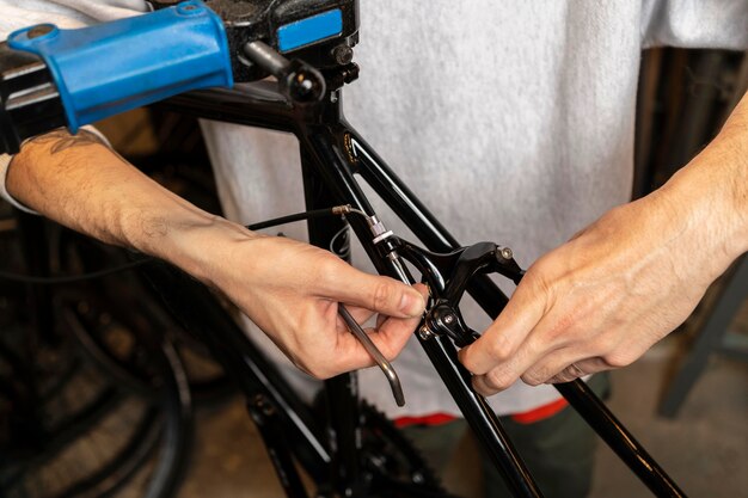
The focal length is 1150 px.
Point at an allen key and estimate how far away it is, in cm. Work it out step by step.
Position in the image: (374, 355)
Opposite edges: (338, 303), (404, 405)
Span in the image = √((404 − 338)² + (405 − 303)²) = 121 px
Real span ≈ 8.0 cm
Depth = focal length × real span ÷ span in the image = 1150 × 8.0 ÷ 121 = 76.0 cm
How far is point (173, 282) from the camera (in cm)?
97.2
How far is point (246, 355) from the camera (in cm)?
102.9
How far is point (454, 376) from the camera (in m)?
0.802
